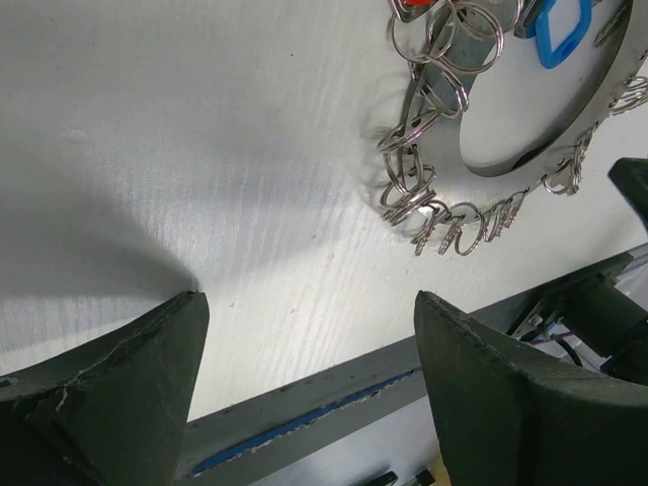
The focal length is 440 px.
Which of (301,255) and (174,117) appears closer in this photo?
(174,117)

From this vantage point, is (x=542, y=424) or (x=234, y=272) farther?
(x=234, y=272)

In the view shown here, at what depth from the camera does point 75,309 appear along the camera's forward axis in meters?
0.13

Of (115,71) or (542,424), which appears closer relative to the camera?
(542,424)

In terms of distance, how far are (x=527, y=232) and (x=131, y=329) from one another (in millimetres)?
259

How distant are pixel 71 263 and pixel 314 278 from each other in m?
0.10

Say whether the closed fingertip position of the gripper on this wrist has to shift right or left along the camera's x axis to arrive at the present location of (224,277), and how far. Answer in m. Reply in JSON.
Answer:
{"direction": "left", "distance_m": 0.034}

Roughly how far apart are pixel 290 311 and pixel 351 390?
14.0cm

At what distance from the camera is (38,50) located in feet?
0.28

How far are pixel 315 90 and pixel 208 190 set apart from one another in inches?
1.65

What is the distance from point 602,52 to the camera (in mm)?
194

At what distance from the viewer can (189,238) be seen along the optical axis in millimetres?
135

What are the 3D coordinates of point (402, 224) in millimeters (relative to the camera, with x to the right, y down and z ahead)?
(36, -8, 196)

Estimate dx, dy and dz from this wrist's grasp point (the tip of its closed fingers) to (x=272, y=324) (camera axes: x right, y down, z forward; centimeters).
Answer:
(-2.1, 1.4, 4.3)

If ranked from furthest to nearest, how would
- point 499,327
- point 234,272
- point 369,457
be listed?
point 369,457
point 499,327
point 234,272

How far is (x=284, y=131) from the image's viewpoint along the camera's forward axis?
128mm

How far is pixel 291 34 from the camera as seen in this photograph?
0.363 feet

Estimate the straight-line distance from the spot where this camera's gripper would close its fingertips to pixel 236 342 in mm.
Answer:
56

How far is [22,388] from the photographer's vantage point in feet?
0.22

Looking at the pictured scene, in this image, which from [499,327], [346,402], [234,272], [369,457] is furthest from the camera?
[369,457]

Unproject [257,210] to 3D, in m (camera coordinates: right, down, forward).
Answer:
(-0.020, -0.010, 0.143)

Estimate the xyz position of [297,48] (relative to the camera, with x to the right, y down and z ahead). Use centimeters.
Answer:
(-0.6, -5.0, 11.4)

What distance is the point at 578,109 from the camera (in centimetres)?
21.7

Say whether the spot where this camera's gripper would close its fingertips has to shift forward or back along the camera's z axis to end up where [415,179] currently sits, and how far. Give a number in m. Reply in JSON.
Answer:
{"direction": "forward", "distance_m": 0.026}

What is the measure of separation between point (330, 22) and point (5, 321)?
0.387ft

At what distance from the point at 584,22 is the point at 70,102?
0.18 meters

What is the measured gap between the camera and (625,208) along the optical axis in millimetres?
373
